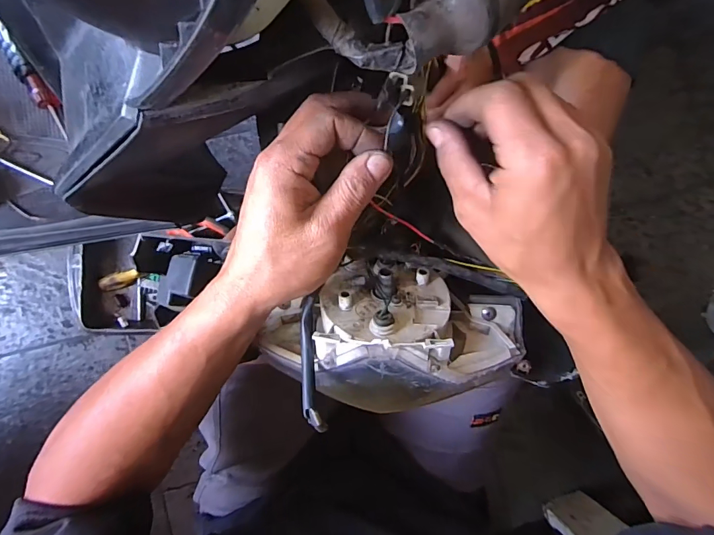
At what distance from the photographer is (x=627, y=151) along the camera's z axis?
84.4 cm

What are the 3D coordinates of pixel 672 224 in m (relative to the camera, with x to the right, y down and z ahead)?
(0.618, -0.083, 0.805)

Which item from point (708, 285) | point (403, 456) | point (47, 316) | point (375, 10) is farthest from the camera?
point (708, 285)

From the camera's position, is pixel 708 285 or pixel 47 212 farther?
pixel 708 285

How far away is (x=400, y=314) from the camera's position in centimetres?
31.0

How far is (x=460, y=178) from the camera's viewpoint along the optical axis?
248 millimetres

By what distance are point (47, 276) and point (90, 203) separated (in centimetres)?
48.1

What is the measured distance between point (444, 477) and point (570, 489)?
1.422ft

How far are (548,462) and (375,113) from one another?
0.75 meters

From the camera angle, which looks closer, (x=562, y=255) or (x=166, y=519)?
(x=562, y=255)

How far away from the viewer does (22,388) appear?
27.43 inches

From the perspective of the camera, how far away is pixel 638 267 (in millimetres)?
802

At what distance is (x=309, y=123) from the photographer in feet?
0.76

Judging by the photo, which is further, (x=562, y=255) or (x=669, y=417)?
(x=669, y=417)

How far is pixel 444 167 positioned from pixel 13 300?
0.78m

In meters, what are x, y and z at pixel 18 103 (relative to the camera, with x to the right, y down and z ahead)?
(-0.379, -0.184, 0.461)

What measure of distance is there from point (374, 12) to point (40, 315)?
792 mm

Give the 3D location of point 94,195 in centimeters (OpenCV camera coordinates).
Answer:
(-22.3, -6.1, 34.9)

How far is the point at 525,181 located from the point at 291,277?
0.14m

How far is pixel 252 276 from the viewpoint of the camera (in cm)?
24.1

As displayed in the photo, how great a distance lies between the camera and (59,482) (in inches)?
10.82

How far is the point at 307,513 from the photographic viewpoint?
38.2 centimetres

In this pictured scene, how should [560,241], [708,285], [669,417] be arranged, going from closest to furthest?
[560,241]
[669,417]
[708,285]
